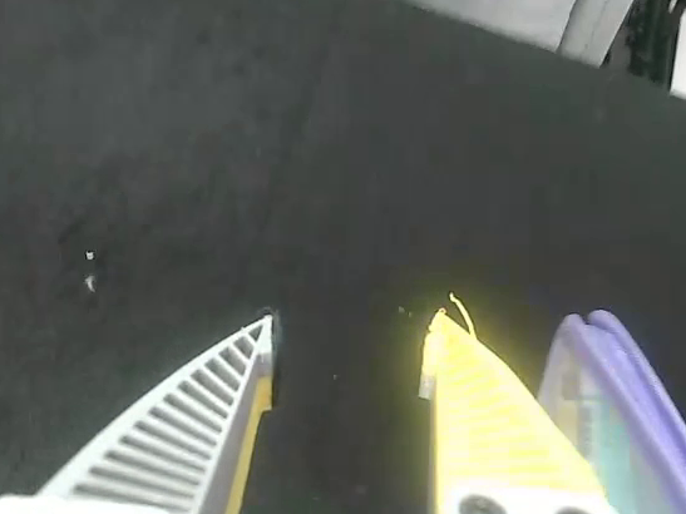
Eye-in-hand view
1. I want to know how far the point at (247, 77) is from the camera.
39cm.
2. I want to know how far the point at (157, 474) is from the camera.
8cm.
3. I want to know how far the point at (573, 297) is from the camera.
38cm.
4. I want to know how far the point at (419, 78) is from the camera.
40cm.
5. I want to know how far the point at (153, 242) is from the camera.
35cm.
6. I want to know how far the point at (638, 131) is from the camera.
41cm.
